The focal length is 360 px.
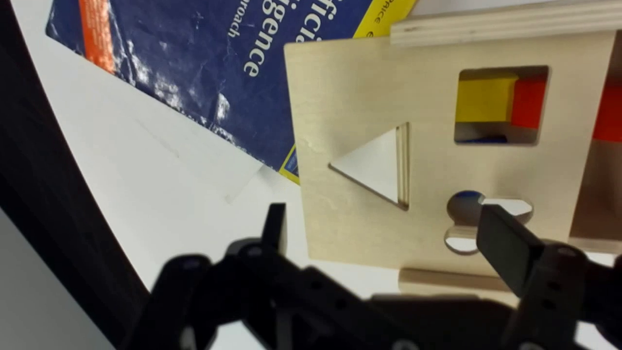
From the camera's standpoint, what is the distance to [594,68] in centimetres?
14.2

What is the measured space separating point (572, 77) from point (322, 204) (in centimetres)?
13.2

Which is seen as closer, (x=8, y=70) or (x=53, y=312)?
(x=8, y=70)

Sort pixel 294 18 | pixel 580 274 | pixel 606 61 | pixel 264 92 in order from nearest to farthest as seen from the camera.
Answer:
pixel 580 274 → pixel 606 61 → pixel 294 18 → pixel 264 92

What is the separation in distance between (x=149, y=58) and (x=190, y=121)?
0.06 m

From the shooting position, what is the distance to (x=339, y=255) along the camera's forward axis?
222 mm

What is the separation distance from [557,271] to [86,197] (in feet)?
6.41

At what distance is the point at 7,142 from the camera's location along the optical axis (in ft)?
5.54

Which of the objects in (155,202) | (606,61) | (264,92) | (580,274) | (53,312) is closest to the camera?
(580,274)

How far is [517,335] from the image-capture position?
0.07m

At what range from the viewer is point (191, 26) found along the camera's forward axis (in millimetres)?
269

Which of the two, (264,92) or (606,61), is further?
(264,92)

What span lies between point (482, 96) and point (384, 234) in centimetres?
11.9

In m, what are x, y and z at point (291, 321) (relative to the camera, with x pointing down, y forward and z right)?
(0.039, 0.097, -0.006)

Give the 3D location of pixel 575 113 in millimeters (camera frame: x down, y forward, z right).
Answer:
(-27, 151, 110)

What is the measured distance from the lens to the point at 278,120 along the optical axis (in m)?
0.28

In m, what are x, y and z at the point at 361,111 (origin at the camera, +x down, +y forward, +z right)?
(-0.032, 0.176, 0.023)

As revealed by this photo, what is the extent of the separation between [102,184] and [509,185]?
45.3 cm

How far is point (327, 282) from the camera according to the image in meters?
0.09

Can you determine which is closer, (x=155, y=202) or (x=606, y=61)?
(x=606, y=61)

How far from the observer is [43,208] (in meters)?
1.82

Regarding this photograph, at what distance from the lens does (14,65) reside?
1480 mm

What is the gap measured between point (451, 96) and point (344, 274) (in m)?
0.25
